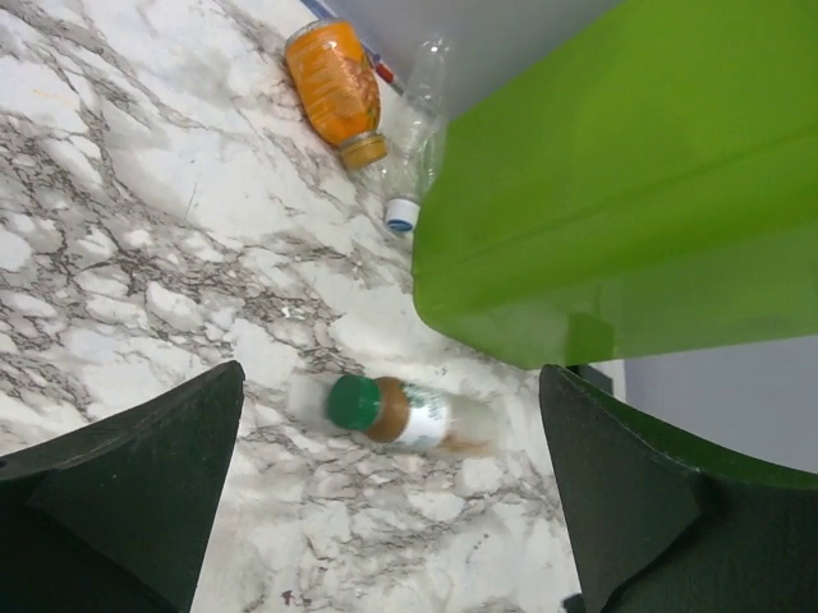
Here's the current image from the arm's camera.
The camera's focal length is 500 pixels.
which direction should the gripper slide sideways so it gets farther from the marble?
right
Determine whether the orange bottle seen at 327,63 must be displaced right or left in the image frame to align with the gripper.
right
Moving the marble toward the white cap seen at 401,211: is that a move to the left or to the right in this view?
right
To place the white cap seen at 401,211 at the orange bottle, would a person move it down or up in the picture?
up
